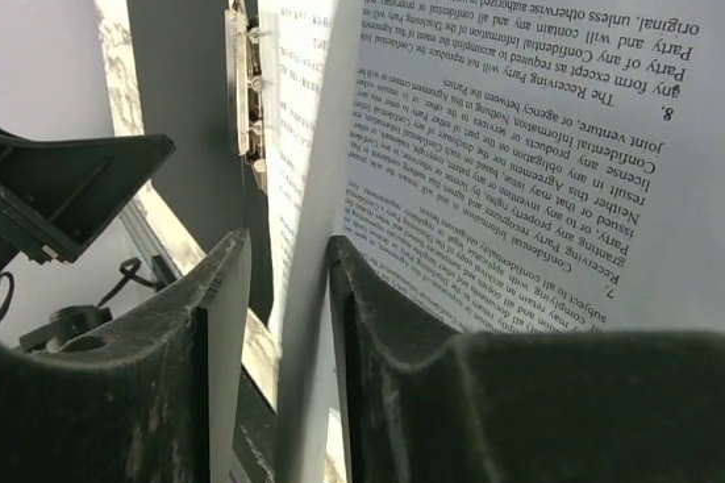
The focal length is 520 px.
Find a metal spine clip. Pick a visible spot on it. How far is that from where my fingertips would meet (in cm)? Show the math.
Where the fingertips would meet: pixel (287, 246), depth ≈ 14.9 cm
Metal spine clip: pixel (241, 29), depth ≈ 24.2 cm
Forward = object depth − fingertip depth = 24.2 − 14.9 = 9.3 cm
Right of the fingertips ≈ -2.5 cm
Down from the fingertips ≈ -9.0 cm
Straight-line distance = √(forward² + right² + down²) = √(9.3² + (-2.5)² + (-9.0)²) = 13.2 cm
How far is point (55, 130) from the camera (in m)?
0.674
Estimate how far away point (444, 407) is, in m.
0.034
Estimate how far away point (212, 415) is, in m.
0.089
